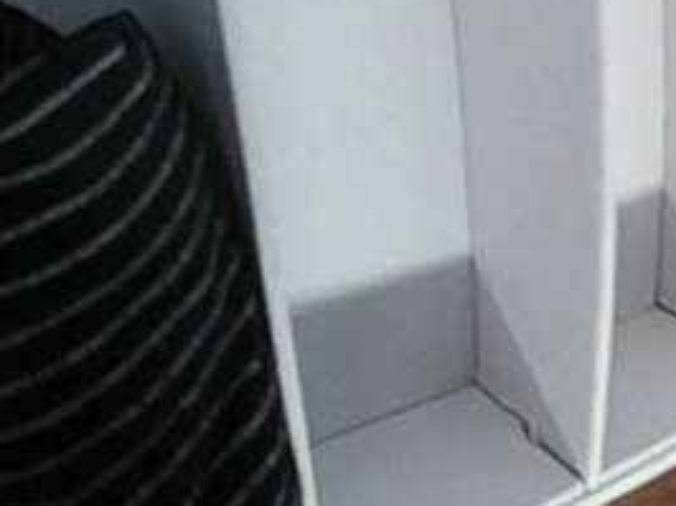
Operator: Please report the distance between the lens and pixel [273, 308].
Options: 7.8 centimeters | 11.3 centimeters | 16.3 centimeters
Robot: 11.3 centimeters
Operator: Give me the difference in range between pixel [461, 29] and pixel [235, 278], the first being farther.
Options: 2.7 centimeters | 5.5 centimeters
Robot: 5.5 centimeters
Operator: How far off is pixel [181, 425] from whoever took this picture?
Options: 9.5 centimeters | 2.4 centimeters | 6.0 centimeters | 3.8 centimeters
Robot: 9.5 centimeters
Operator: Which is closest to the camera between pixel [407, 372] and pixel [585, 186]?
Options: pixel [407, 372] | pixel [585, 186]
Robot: pixel [585, 186]
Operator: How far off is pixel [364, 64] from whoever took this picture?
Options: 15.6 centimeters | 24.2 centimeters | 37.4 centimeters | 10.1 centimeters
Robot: 15.6 centimeters
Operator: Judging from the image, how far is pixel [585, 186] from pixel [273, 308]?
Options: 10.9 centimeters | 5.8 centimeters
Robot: 5.8 centimeters
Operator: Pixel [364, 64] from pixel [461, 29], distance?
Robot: 2.1 centimeters
